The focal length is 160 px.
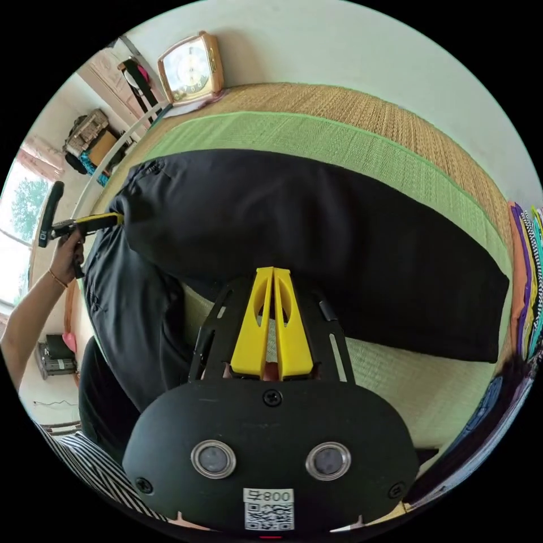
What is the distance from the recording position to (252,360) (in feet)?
0.204

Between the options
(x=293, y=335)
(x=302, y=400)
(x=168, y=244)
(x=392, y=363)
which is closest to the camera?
(x=302, y=400)

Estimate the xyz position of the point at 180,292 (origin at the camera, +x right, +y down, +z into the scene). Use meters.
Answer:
(-0.137, 0.025, 0.206)

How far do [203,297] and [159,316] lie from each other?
8.4cm

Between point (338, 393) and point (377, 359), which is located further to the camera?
point (377, 359)

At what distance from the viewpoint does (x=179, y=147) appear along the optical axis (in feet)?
0.938

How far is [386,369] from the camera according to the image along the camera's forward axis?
149 millimetres

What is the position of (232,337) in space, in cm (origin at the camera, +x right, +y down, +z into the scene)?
(-2.0, 2.9, 7.1)

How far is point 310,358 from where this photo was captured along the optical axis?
64 millimetres

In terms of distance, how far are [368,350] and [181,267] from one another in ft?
0.872

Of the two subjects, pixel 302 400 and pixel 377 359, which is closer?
pixel 302 400

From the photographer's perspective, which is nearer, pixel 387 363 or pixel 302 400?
pixel 302 400

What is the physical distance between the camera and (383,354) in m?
0.154

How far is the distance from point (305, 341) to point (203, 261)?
0.169 m

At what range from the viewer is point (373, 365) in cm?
15.2

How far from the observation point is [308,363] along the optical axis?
6.2 centimetres

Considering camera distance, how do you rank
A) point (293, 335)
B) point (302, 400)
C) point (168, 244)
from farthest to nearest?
point (168, 244) → point (293, 335) → point (302, 400)

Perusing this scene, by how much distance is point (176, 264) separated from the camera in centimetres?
20.2

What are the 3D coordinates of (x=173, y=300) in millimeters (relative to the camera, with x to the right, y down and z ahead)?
(-145, 35, 200)

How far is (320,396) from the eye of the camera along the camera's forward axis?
44mm

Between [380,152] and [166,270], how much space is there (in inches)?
15.87

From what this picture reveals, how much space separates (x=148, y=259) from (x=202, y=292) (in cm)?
13.0

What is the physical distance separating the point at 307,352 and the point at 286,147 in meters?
0.291
